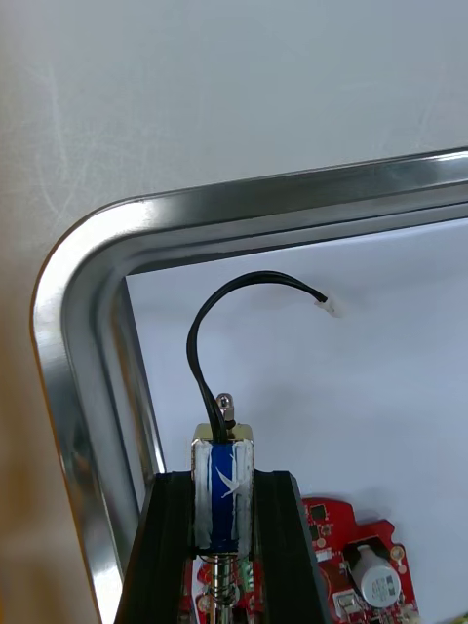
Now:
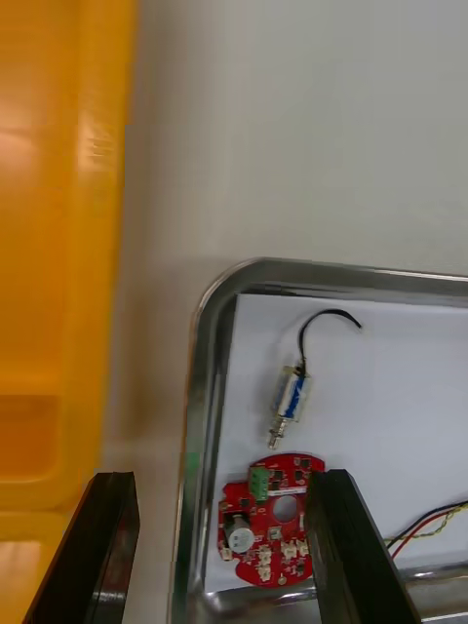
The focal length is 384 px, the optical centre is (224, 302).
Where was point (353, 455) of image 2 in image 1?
[397, 484]
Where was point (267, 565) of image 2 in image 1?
out of view
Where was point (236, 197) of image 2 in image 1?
[85, 135]
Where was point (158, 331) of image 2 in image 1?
[29, 359]
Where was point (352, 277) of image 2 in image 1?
[280, 194]
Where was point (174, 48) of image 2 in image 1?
out of view
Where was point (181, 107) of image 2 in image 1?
out of view
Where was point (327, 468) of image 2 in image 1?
[359, 512]
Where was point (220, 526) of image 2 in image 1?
out of view
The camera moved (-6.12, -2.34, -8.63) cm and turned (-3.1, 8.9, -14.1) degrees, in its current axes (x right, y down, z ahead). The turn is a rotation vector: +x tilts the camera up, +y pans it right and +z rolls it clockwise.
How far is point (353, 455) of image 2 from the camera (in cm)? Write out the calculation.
In image 1: (397, 484)
Lens distortion: small
With the camera's turn undone = (397, 484) rotated by (3.1, -8.9, 14.1) degrees = (284, 479)
Shift in x = 284 − 353 = -69 px
Pixels from centre = 284 − 224 = 60 px
Depth = (focal length × move right − pixels from centre × move ahead) / shift = (384 × (-6.12) − 60 × (-8.63)) / (-69) = (-2350.08 − (-517.8)) / (-69) = -1832.28 / (-69) = 26.6 cm
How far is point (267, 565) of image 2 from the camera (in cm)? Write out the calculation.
In image 1: out of view, so can't triangulate
Depth by eye ≈ 24.8 cm
